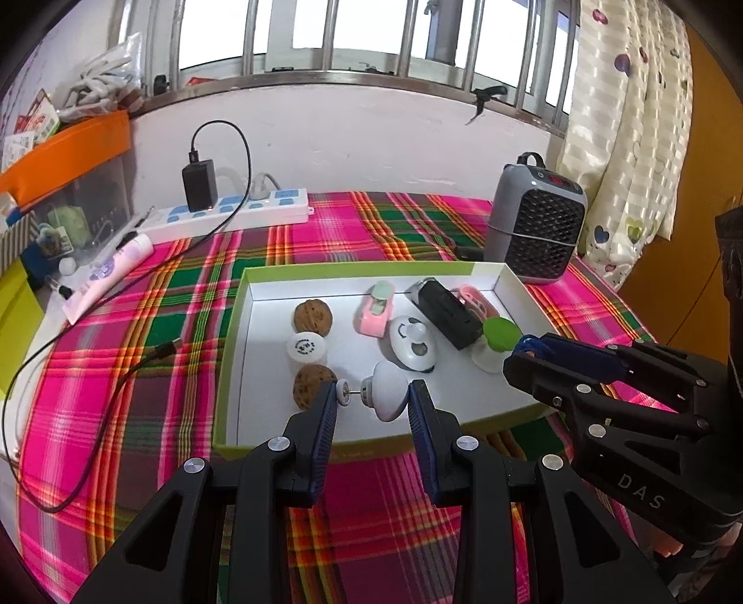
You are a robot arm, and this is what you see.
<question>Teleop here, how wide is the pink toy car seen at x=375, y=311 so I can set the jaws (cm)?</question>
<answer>2.2 cm</answer>
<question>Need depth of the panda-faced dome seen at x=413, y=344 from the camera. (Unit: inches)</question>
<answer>7.5 in</answer>
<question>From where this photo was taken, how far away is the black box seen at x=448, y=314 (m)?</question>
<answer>0.218 m</answer>
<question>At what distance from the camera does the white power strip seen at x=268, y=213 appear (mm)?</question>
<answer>333 mm</answer>
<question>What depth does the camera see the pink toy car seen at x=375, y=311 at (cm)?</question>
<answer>21.2 cm</answer>
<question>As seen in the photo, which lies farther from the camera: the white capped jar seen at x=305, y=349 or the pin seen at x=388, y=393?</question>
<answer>The white capped jar</answer>
